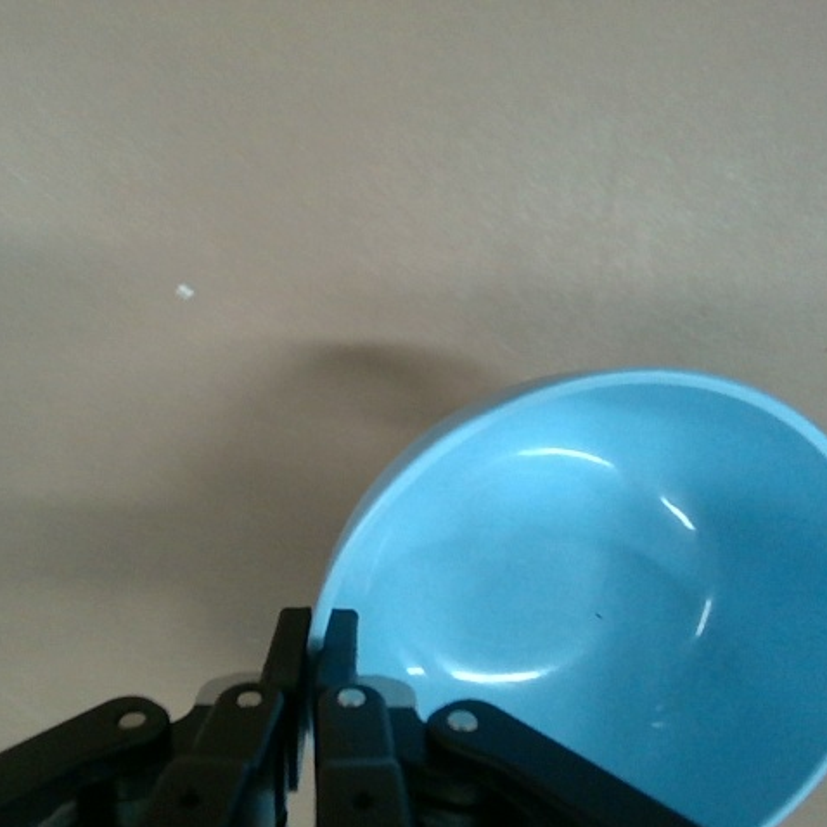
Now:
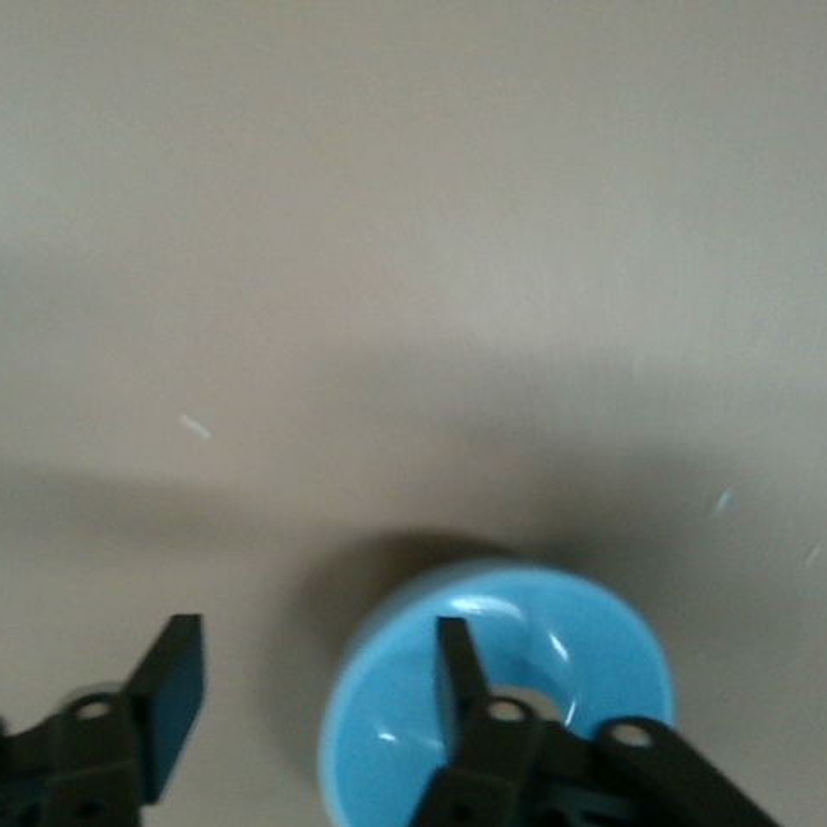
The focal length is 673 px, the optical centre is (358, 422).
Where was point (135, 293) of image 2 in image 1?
[90, 124]
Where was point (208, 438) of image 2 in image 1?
[201, 304]
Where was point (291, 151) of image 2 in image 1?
out of view
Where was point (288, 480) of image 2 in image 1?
[303, 348]
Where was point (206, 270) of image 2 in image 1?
[175, 86]
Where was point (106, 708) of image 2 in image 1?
on the gripper
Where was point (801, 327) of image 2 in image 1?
out of view
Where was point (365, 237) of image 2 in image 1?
[371, 24]
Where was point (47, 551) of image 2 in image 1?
[28, 456]
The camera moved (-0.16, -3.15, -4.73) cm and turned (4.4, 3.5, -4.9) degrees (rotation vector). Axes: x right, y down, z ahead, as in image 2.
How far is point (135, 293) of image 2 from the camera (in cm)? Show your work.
Match in image 1: (90, 124)
Lens distortion: small
With the camera's turn undone = (90, 124) rotated by (-4.4, -3.5, 4.9) degrees = (75, 154)
Parallax in y = 154 - 293 = -139 px
Pixels from centre = 154 - 422 = -268 px
Depth = (focal length * move down - pixels from centre * move ahead) / parallax = (673 * (-3.15) - (-268) * (-4.73)) / (-139) = (-2119.95 - 1267.64) / (-139) = -3387.59 / (-139) = 24.4 cm
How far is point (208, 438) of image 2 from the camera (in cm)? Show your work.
Match in image 1: (201, 304)
Lens distortion: small
With the camera's turn undone = (201, 304) rotated by (-4.4, -3.5, 4.9) degrees = (168, 340)
Parallax in y = 340 - 438 = -98 px
Pixels from centre = 340 - 422 = -82 px
Depth = (focal length * move down - pixels from centre * move ahead) / parallax = (673 * (-3.15) - (-82) * (-4.73)) / (-98) = (-2119.95 - 387.86) / (-98) = -2507.81 / (-98) = 25.6 cm
